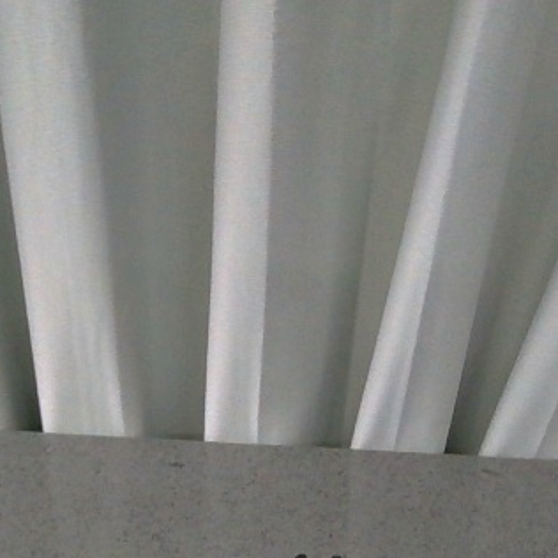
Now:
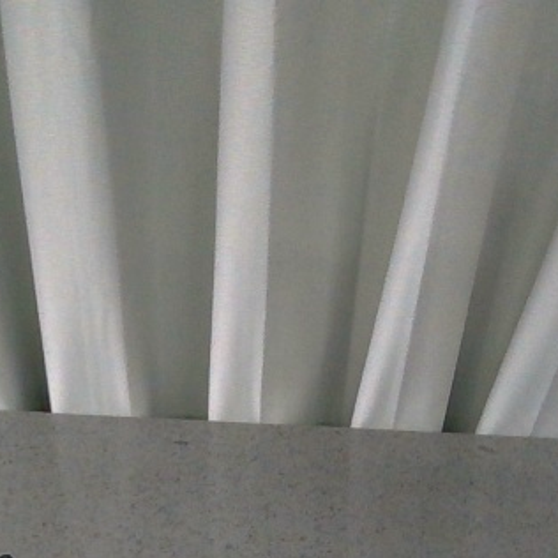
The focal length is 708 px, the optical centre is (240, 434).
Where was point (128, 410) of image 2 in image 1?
[121, 430]
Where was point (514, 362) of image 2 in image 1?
[519, 383]
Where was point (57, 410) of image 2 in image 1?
[48, 430]
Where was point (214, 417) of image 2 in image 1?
[210, 438]
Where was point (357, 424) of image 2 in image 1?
[357, 445]
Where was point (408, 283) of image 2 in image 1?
[411, 302]
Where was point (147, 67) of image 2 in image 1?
[142, 80]
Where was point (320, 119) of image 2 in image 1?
[320, 134]
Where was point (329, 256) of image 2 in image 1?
[329, 274]
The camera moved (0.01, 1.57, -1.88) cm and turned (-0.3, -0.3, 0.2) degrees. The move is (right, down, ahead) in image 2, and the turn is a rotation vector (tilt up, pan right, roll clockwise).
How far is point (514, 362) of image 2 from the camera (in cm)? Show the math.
Match in image 1: (519, 383)
Lens distortion: small
Corrected for the turn = (519, 383) rotated by (0.3, 0.3, -0.2) degrees = (523, 378)
Shift in y = 378 − 362 = 16 px
Pixels from centre = 378 − 434 = -56 px
Depth = (focal length × move down − pixels from centre × move ahead) ÷ shift = (708 × 1.57 − (-56) × (-1.88)) ÷ 16 = (1111.56 − 105.28) ÷ 16 = 1006.28 ÷ 16 = 62.9 cm
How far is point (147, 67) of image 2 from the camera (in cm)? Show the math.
Match in image 1: (142, 80)
Lens distortion: small
Corrected for the turn = (142, 80) rotated by (0.3, 0.3, -0.2) degrees = (144, 76)
Shift in y = 76 − 67 = 9 px, too small to triangulate
Depth ≈ 52.4 cm
